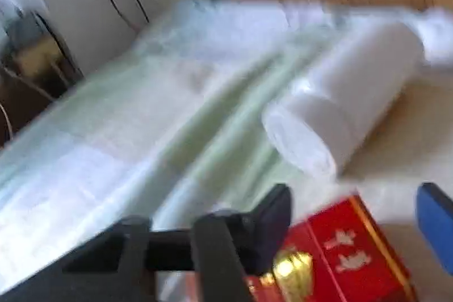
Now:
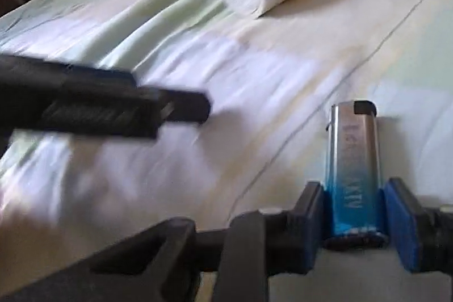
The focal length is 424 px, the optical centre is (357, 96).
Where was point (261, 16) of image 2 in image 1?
[338, 178]
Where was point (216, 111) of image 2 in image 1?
out of view
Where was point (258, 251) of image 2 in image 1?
on the gripper
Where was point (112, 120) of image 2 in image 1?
out of view
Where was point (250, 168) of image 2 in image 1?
out of view
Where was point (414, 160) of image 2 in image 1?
out of view
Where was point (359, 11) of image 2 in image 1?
out of view
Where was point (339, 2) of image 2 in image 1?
[446, 144]
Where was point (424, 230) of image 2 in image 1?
on the gripper
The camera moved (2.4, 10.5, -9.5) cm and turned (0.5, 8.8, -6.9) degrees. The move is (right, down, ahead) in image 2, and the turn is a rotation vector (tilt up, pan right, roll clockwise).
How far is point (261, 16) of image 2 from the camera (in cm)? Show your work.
Same point in image 1: (338, 178)
Lens distortion: small
Corrected for the turn = (338, 178) rotated by (-0.5, -8.8, 6.9) degrees = (262, 177)
Parallax in y = 177 − 16 = 161 px
Pixels from centre = 177 − 96 = 81 px
Depth = (focal length × move down − pixels from centre × move ahead) ÷ parallax = (424 × 10.5 − 81 × (-9.5)) ÷ 161 = (4452 − (-769.5)) ÷ 161 = 5221.5 ÷ 161 = 32.4 cm
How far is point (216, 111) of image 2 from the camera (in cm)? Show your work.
Same point in image 1: out of view, so can't triangulate
Estimated depth ≈ 22.1 cm
